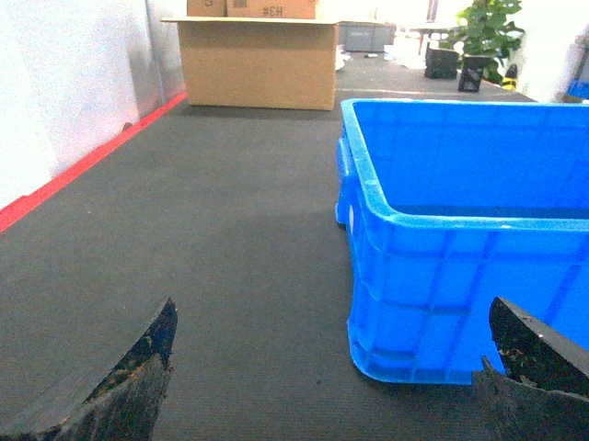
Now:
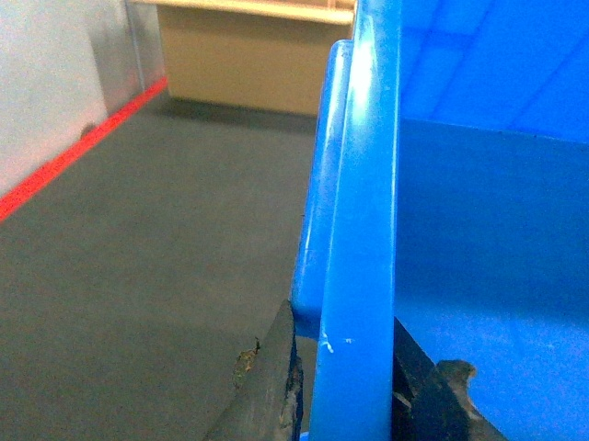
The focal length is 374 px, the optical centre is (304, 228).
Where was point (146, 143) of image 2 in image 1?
[179, 131]
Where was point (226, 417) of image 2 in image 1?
on the gripper
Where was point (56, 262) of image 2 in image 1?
[133, 191]
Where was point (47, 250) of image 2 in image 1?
[124, 186]
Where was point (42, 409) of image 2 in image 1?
[155, 250]
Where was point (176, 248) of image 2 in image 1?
[223, 180]
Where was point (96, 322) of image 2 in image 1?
[176, 214]
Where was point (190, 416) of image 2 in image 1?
[262, 248]
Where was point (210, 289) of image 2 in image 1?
[256, 196]
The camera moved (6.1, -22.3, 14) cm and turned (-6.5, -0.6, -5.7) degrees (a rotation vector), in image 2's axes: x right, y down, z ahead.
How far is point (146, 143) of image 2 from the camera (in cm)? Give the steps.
In image 1: (179, 131)
Lens distortion: small
Corrected for the turn = (179, 131) rotated by (6.5, 0.6, 5.7) degrees = (191, 72)
Parallax in y = 72 - 143 = -71 px
Pixels from centre = 72 - 228 = -156 px
Depth = (focal length * move down - pixels from centre * move ahead) / parallax = (374 * (-22.3) - (-156) * 14) / (-71) = (-8340.2 - (-2184)) / (-71) = -6156.2 / (-71) = 86.7 cm
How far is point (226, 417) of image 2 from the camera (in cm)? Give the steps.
In image 1: it moves with the camera, so can't triangulate
Depth: about 6.8 cm
